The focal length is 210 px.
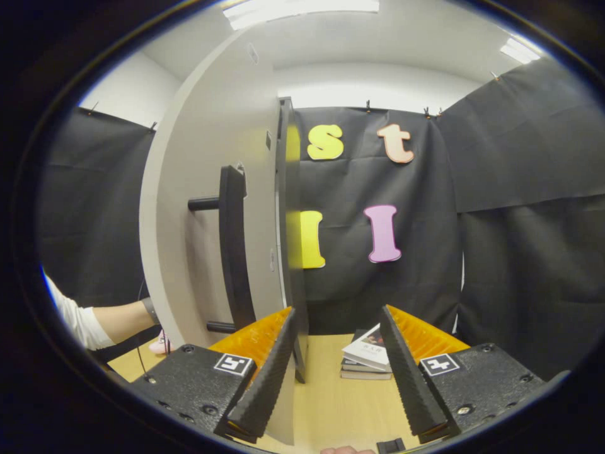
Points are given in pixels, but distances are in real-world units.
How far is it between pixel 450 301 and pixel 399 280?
0.346 m

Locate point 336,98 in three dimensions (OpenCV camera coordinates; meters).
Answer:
(0.153, -0.834, 0.929)

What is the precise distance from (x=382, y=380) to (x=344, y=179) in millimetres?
926

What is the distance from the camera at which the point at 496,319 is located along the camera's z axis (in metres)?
0.481

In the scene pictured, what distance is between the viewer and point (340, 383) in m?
0.438

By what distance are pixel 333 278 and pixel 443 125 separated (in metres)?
1.061

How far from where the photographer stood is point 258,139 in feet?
1.036

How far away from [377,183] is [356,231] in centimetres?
27.2

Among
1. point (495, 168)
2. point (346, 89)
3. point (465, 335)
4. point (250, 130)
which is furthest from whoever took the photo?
point (346, 89)

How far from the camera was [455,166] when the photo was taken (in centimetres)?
72.3

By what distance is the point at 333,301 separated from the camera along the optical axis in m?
0.860

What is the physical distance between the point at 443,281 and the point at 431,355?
3.163ft

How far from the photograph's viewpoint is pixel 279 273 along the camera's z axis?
404 mm

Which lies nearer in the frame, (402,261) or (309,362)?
(309,362)

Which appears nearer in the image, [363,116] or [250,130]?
[250,130]

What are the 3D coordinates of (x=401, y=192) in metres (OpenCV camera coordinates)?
(0.442, -0.185, 0.825)

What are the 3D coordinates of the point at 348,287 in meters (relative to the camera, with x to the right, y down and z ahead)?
(0.201, 0.311, 0.851)

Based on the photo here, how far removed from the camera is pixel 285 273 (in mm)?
397

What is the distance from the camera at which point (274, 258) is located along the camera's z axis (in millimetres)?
400

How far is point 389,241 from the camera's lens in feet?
2.669

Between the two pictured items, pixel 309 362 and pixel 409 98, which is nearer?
pixel 309 362

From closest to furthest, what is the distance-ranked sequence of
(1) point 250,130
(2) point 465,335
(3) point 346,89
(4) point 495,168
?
(1) point 250,130 → (4) point 495,168 → (2) point 465,335 → (3) point 346,89

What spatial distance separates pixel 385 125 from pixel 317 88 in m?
0.503
